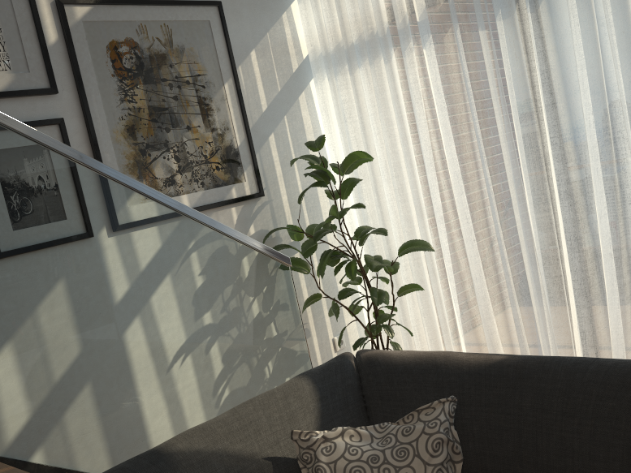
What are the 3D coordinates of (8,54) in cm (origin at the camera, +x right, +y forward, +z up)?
(-120, 284, 71)

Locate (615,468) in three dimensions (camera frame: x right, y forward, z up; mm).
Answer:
(587, 1393, -455)

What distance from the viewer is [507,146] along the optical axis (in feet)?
10.5

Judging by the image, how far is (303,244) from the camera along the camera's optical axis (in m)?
3.52

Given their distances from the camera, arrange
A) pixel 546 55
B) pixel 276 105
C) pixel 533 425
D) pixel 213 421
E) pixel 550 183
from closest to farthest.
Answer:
pixel 533 425, pixel 213 421, pixel 546 55, pixel 550 183, pixel 276 105

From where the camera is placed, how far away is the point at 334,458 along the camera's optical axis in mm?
1624

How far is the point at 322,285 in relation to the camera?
3.96 metres

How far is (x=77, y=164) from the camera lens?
1780 millimetres

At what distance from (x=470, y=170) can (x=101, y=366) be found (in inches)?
86.6

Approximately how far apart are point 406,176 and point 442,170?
214mm

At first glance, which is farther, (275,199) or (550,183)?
(275,199)

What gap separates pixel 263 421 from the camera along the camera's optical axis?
176cm

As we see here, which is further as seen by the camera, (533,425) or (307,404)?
(307,404)

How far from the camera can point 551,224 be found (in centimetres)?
320

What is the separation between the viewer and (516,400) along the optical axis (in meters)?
1.62

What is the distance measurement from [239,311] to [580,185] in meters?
1.75

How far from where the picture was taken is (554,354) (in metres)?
3.25

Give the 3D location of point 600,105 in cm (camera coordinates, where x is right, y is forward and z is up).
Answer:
(116, 292, 53)

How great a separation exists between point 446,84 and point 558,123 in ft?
1.95

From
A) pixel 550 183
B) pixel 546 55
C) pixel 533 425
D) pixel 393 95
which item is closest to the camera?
pixel 533 425

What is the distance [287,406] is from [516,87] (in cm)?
196

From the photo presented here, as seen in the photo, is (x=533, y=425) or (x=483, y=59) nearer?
(x=533, y=425)

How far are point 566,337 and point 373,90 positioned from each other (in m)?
1.53
